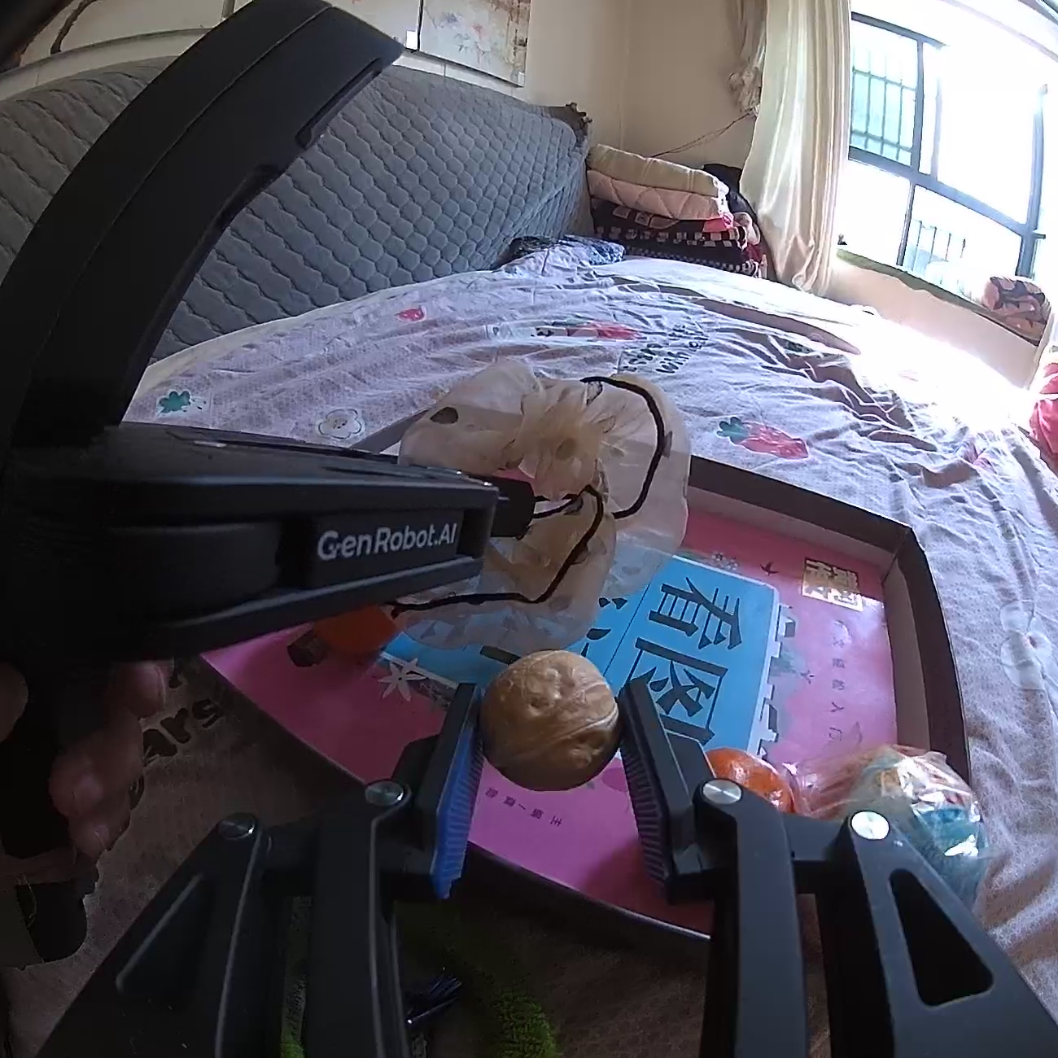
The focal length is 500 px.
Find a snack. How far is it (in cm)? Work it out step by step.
Position in the image: (548, 718)
Endpoints: (479, 723), (617, 717)
Span in the image = √((617 − 479)² + (723 − 717)²) = 138 px
Actual span ≈ 3.1 cm
Distance = focal length × actual span ÷ span in the image = 500 × 3.1 ÷ 138 = 11.2 cm
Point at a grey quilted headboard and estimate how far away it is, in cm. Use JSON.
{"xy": [421, 181], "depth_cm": 80.4}
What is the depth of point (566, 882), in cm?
11.7
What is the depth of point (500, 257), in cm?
110.1
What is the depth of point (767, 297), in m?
1.023
